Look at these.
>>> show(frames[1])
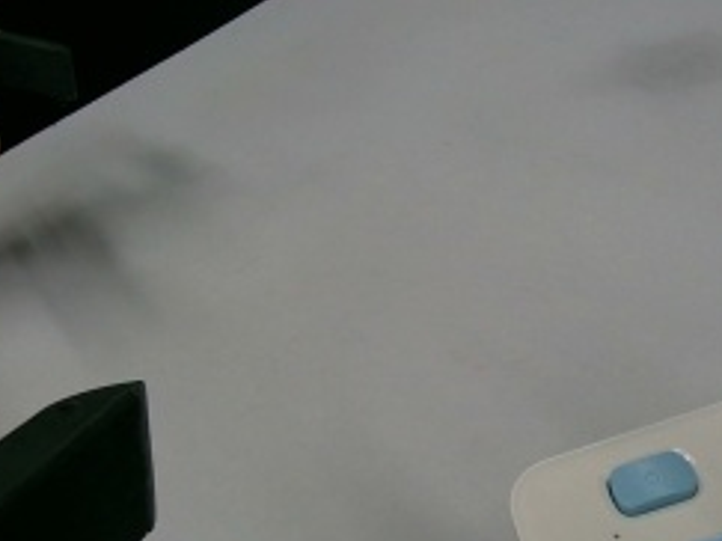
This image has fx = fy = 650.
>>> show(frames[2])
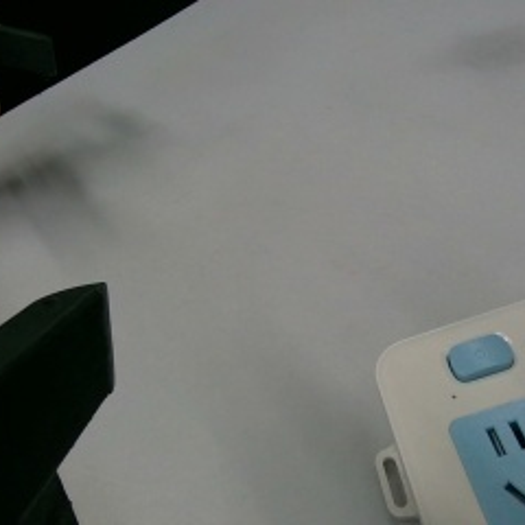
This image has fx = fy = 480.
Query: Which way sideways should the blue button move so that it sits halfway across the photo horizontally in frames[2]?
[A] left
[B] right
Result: [A] left
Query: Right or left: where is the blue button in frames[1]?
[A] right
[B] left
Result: [A] right
